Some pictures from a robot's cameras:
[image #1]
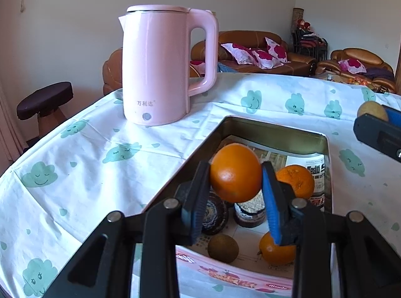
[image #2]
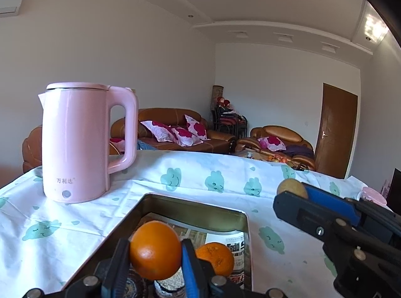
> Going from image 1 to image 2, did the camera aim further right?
yes
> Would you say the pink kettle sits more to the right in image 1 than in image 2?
yes
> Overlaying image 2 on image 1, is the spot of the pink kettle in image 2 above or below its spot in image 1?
below
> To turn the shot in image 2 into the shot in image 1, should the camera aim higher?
no
